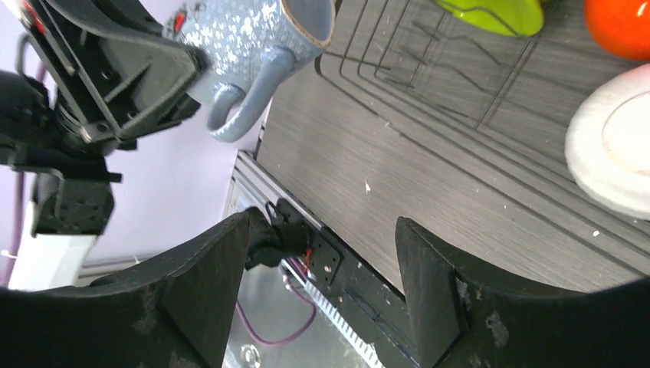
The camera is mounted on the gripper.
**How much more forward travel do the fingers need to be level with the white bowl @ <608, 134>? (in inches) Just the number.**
3.6

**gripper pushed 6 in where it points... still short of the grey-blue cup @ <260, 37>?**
Nope.

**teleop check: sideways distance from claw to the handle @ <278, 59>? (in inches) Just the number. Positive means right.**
-0.9

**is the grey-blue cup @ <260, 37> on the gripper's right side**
Nope.

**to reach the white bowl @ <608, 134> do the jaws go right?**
Yep.

